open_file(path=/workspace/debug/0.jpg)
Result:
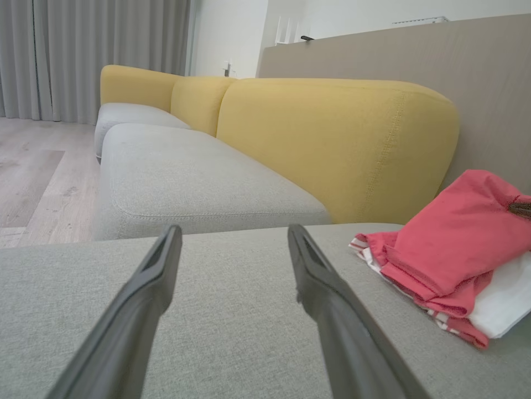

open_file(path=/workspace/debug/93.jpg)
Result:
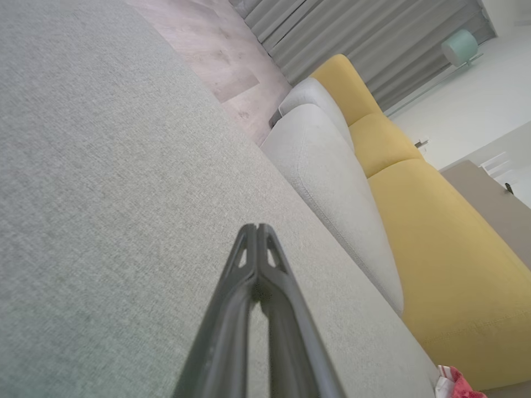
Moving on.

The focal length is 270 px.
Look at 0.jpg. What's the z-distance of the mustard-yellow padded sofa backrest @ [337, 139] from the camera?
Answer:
31.4in
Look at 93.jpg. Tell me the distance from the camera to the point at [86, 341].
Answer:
4.2in
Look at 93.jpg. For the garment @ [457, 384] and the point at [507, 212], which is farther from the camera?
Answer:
the point at [507, 212]
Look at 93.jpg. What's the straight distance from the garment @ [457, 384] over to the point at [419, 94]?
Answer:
130.9in
